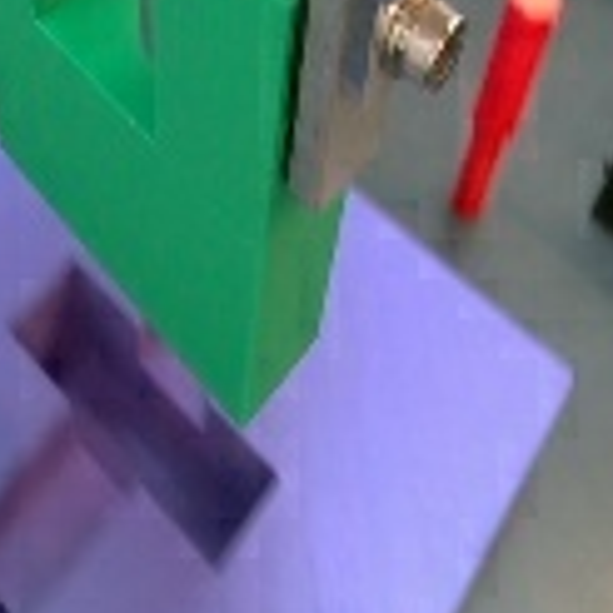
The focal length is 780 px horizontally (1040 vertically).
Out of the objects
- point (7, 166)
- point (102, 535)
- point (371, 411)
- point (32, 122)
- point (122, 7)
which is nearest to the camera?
point (122, 7)

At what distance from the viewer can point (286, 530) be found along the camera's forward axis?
263 mm

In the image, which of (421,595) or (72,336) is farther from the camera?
(72,336)

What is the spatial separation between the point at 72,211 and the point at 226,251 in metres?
0.069

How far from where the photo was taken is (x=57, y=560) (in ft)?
0.878

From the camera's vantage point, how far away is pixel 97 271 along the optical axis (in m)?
0.296

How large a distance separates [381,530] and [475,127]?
0.164m

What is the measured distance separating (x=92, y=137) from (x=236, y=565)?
0.401 feet

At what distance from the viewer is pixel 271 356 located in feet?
0.614

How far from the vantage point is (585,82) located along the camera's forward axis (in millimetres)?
464

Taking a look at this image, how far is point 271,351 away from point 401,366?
12.0cm

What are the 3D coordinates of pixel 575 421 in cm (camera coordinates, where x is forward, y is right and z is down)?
(36.2, 11.6, 3.7)

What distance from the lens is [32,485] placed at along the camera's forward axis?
27.3 centimetres

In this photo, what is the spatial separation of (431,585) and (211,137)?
157 millimetres

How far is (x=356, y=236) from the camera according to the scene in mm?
321

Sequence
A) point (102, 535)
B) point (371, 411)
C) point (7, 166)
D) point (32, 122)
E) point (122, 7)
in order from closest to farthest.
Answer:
point (122, 7) < point (32, 122) < point (102, 535) < point (371, 411) < point (7, 166)

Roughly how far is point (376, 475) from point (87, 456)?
105 millimetres

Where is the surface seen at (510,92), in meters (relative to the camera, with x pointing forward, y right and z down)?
(0.347, 0.087, -0.070)

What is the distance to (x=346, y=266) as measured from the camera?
1.031 ft

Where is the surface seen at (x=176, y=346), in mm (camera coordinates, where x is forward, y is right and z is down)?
(202, -34, 8)

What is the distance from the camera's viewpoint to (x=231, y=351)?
7.15 inches

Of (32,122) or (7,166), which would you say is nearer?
(32,122)
